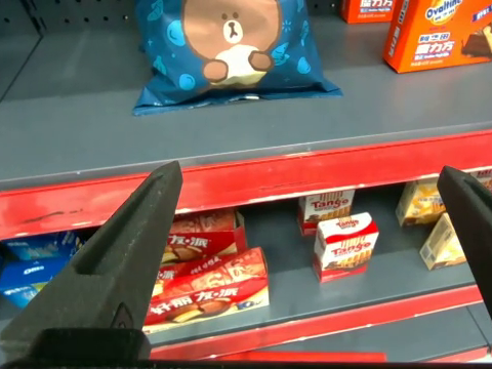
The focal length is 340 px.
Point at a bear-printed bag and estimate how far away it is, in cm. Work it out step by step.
Location: (232, 50)
Edge pixels: (149, 57), (318, 57)
Size in pixels = 318 - 149 = 169 px
True size ≈ 16.8 cm
Depth = focal length × true size / size in pixels = 340 × 16.8 / 169 = 33.8 cm
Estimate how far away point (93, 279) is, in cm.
7.4
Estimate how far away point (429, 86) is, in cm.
39.2
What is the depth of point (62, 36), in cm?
45.3
